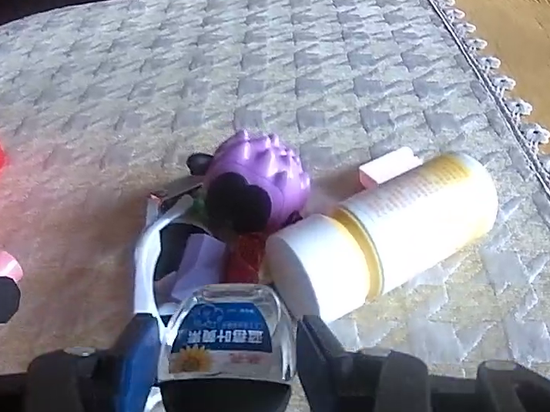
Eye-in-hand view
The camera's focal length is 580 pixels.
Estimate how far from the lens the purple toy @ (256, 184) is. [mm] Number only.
267

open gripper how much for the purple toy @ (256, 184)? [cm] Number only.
5.1

